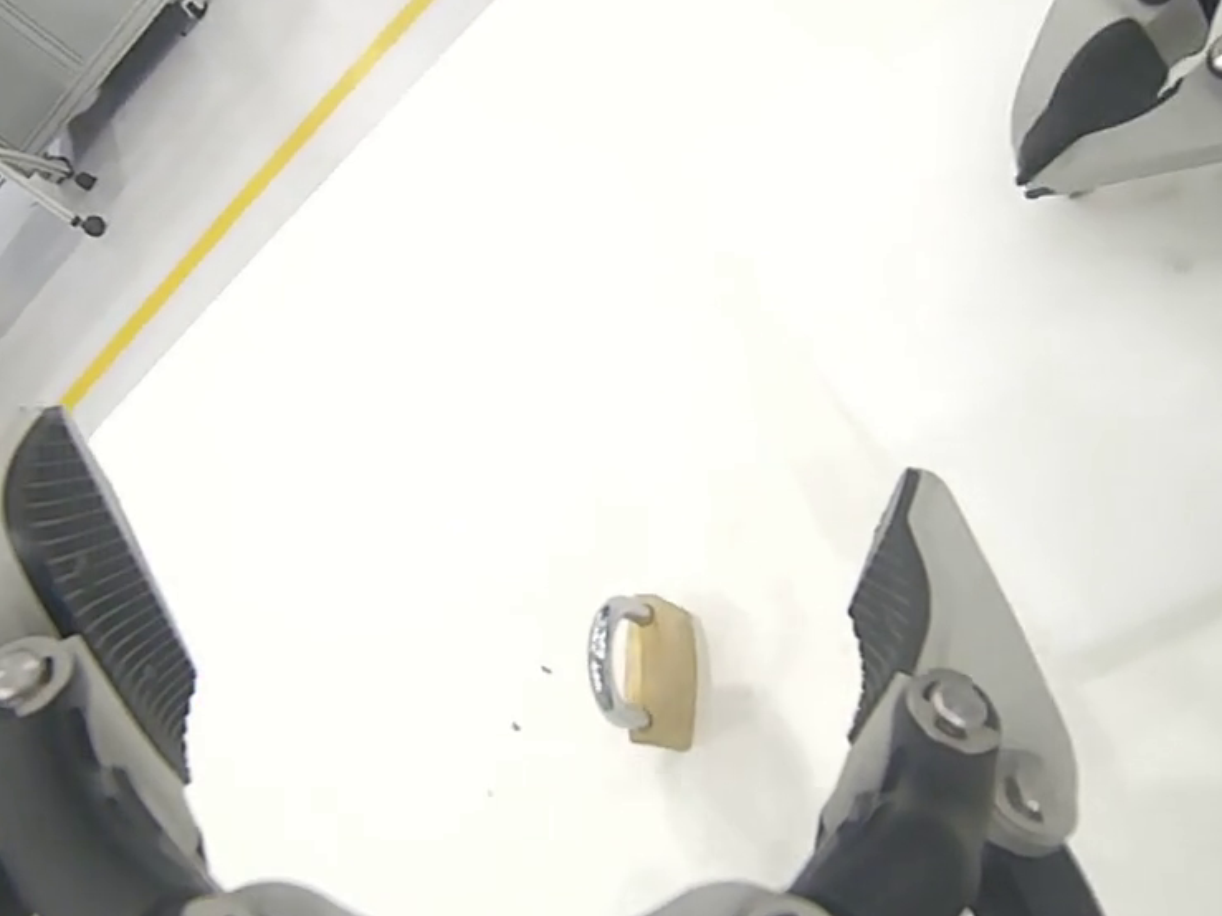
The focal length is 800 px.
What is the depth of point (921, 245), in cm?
27.3
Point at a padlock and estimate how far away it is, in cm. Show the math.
Position in the image: (652, 670)
Edge pixels: (638, 742), (647, 596)
Span in the image = √((647 - 638)² + (742 - 596)²) = 146 px
Physical span ≈ 4.4 cm
Depth = focal length × physical span / span in the image = 800 × 4.4 / 146 = 24.1 cm
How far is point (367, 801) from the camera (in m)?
0.314
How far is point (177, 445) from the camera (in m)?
0.469
